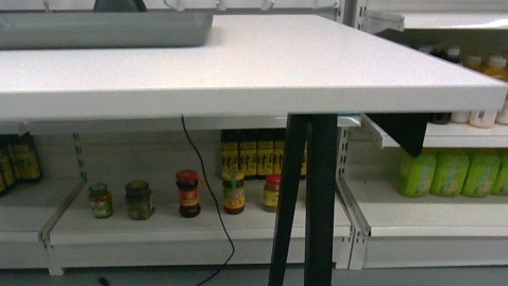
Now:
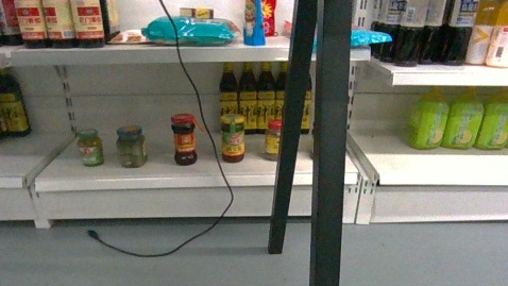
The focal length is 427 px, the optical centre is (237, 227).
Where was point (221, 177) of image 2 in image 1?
[223, 230]
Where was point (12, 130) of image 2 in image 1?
[25, 177]
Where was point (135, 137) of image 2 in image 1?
[142, 193]
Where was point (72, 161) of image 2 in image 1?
[84, 212]
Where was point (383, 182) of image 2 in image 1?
[374, 234]
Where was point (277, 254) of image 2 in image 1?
out of view
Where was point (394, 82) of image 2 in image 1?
[384, 144]
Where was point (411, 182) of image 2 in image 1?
[401, 233]
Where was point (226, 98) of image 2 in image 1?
[227, 147]
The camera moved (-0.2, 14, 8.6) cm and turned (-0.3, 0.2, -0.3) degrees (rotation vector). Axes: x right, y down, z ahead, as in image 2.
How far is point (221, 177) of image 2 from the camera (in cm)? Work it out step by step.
Same point in image 1: (223, 230)
Lens distortion: small
Corrected for the turn = (223, 230) rotated by (0.3, -0.2, 0.3) degrees = (221, 228)
Shift in y = 228 - 177 = 51 px
Pixels from centre = 228 - 227 = 1 px
Depth = (focal length · move down - pixels from centre · move ahead) / shift = (427 · 14 - 1 · 8.6) / 51 = (5978 - 8.6) / 51 = 5969.4 / 51 = 117.0 cm
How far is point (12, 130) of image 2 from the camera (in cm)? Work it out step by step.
Same point in image 1: (25, 177)
Lens distortion: small
Corrected for the turn = (25, 177) rotated by (0.3, -0.2, 0.3) degrees = (23, 174)
Shift in y = 174 - 130 = 44 px
Pixels from centre = 174 - 227 = -53 px
Depth = (focal length · move down - pixels from centre · move ahead) / shift = (427 · 14 - (-53) · 8.6) / 44 = (5978 - (-455.8)) / 44 = 6433.8 / 44 = 146.2 cm
